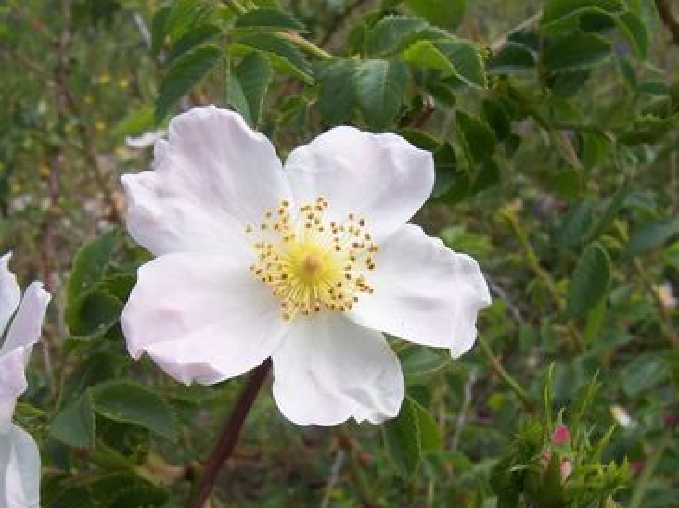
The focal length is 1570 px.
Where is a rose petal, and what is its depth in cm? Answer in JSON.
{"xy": [204, 186], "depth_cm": 21.3}
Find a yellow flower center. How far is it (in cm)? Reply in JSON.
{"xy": [312, 258], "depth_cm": 22.0}
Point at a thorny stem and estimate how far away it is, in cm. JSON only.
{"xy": [221, 453], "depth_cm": 22.3}
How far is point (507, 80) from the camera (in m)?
0.241
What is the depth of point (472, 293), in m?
0.205
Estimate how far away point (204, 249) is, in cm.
21.6
